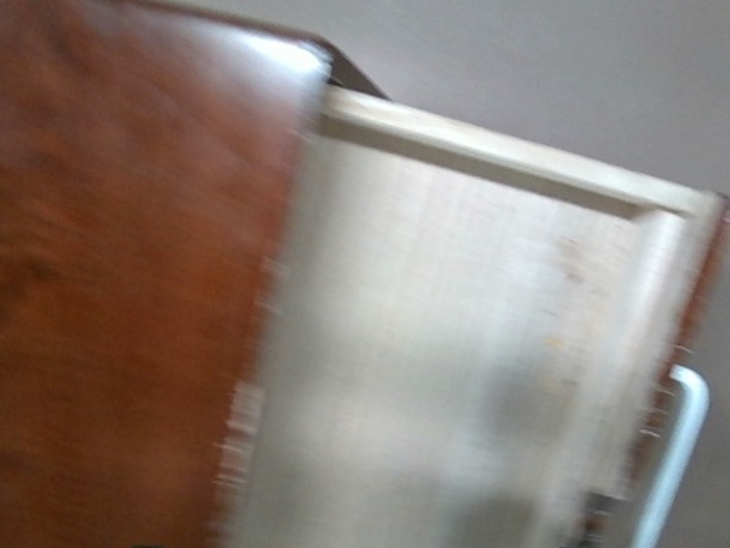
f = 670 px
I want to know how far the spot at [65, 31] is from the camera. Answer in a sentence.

It's roughly 10.9 inches from the lens.

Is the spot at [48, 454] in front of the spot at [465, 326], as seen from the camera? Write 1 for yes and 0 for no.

1

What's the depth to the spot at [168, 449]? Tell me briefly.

Close to 11.3 inches.

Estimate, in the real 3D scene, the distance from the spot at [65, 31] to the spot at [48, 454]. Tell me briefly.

Looks like 7.1 inches.

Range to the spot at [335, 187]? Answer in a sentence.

Its depth is about 13.8 inches.

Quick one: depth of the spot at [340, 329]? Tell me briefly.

14.3 inches from the camera.

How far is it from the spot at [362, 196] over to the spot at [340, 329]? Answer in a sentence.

It's about 2.9 inches.

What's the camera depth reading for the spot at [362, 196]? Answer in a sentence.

It's about 13.8 inches away.

